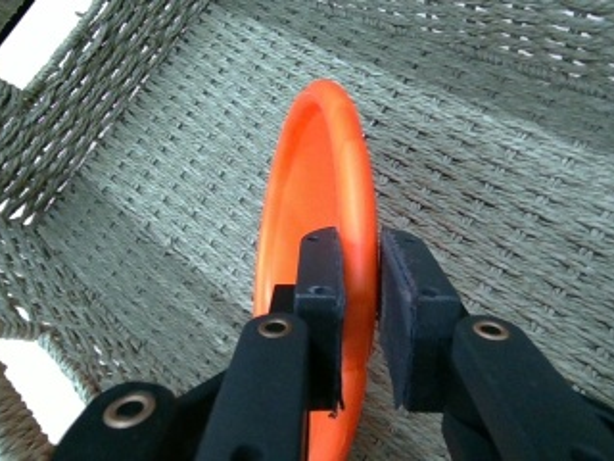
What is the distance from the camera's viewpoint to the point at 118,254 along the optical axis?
0.935 feet

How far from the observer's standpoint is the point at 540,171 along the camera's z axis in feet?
0.663

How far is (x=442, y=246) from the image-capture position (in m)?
0.210

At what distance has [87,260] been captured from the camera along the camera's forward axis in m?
0.292

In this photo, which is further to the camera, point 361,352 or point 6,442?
point 6,442

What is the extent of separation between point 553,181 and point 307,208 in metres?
0.121

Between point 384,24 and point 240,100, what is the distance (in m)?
0.106

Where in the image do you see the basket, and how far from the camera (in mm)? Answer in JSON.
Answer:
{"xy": [532, 193], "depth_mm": 201}

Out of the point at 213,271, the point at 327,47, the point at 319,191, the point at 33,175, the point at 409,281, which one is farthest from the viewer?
the point at 33,175

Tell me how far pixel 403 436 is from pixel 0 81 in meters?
0.302

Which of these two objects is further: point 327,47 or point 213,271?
point 327,47

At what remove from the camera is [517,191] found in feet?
0.668

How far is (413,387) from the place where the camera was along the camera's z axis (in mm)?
74

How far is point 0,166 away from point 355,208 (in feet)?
0.930

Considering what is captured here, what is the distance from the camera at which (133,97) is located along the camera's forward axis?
12.74 inches

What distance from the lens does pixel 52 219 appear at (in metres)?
0.314

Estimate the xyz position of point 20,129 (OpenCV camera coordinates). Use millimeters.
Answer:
(-188, -66, 275)

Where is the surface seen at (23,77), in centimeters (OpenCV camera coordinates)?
(-27.5, -14.8, 40.8)
